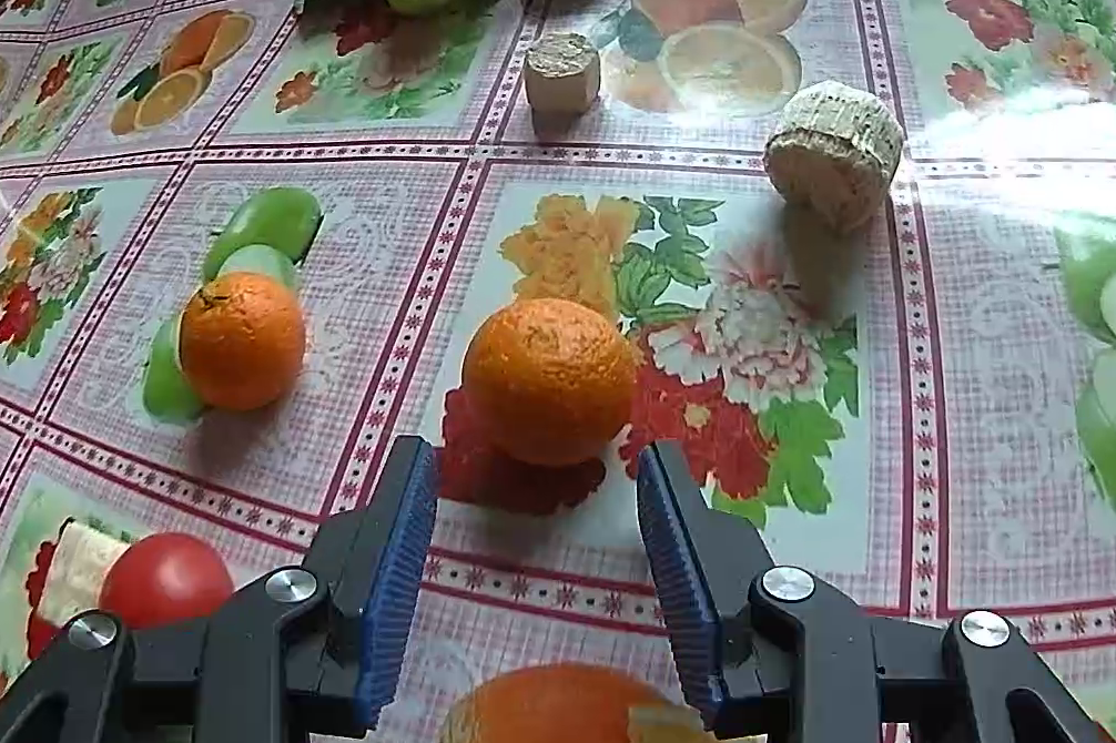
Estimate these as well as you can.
**width of the orange seen at <546, 369>?**
32 millimetres

**Let me know the depth of the red tomato seen at <170, 574>.**
113 millimetres

**Give me the depth of the orange seen at <546, 369>.**
126 millimetres

